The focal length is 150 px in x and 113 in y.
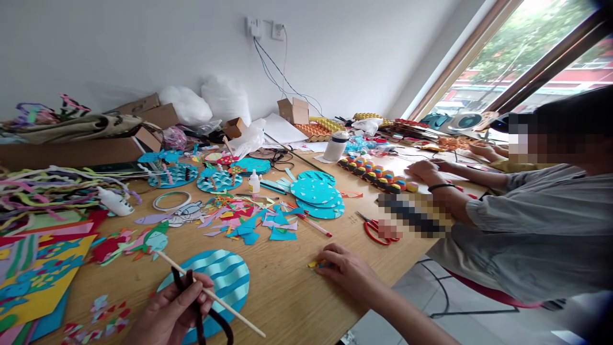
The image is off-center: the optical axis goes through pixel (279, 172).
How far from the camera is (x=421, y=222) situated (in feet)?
1.392

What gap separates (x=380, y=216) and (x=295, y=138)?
0.695 m

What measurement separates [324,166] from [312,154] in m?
0.153

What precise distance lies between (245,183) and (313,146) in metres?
0.560

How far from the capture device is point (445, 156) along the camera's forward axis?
3.084 feet

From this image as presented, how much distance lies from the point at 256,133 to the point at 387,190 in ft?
1.966

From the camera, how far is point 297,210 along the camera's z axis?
1.379ft

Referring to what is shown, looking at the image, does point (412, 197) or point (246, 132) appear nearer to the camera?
point (412, 197)

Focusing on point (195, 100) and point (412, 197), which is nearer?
point (412, 197)

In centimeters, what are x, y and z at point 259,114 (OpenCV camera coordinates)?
(-14.3, -53.9, 105.7)

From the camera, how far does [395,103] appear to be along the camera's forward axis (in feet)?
6.394

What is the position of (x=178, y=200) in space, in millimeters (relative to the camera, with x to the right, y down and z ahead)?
(-296, 112, 438)

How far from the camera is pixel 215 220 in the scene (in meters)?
0.385

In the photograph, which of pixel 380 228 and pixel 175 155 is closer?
pixel 380 228

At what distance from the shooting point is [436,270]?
972 millimetres

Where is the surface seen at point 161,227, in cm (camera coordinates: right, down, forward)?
(-28.3, 17.7, 35.7)

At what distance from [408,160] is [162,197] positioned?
45.93 inches

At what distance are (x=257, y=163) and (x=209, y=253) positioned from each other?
413 mm

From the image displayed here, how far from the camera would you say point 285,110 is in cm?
105.9

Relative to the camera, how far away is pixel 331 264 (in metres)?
0.305

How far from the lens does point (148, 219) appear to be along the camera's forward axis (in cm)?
37.7

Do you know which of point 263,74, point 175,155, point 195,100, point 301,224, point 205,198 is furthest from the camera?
point 263,74

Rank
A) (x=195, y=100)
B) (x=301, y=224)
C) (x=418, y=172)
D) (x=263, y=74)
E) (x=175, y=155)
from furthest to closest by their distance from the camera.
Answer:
1. (x=263, y=74)
2. (x=195, y=100)
3. (x=418, y=172)
4. (x=175, y=155)
5. (x=301, y=224)
